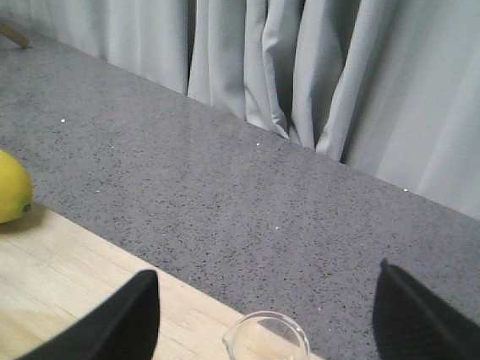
Relative to the end effector, the lemon falls on the left.
Counting only the direction the gripper points, the lemon is ahead of the jaw tips by 23.1 centimeters.
